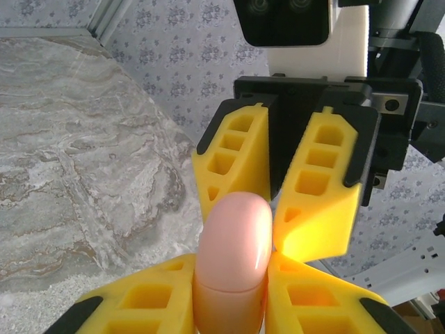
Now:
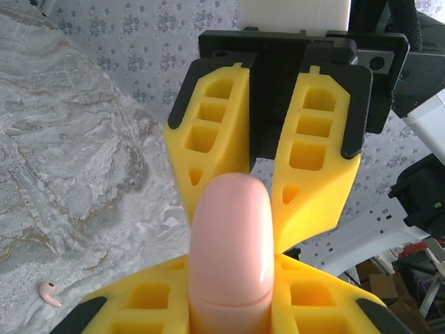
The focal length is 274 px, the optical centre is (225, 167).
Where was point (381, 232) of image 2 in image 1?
[426, 271]
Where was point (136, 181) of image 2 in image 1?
[174, 202]
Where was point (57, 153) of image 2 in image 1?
[106, 171]
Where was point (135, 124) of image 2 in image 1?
[175, 146]
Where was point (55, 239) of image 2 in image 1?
[101, 254]
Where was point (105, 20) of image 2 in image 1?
[154, 50]
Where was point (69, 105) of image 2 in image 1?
[119, 127]
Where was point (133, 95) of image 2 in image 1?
[174, 119]
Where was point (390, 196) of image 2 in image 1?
[436, 233]
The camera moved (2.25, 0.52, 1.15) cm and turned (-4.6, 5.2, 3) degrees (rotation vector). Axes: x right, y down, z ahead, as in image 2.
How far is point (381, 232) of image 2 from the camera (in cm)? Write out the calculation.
Same point in image 1: (426, 271)
Lens distortion: small
Without the rotation = (426, 271) rotated by (4.6, -5.2, -3) degrees = (390, 232)
Shift in x = 390 - 381 = 9 px, too small to triangulate
Depth by eye ≈ 39.4 cm
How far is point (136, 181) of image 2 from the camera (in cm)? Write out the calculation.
Same point in image 1: (174, 202)
Lens distortion: small
Without the rotation = (174, 202) rotated by (4.6, -5.2, -3) degrees = (150, 184)
Shift in x = 150 - 136 = 14 px
Pixels from centre = 150 - 225 = -75 px
Depth = (focal length · move right - pixels from centre · move ahead) / shift = (274 · 2.25 - (-75) · 1.15) / 14 = (616.5 - (-86.25)) / 14 = 702.75 / 14 = 50.2 cm
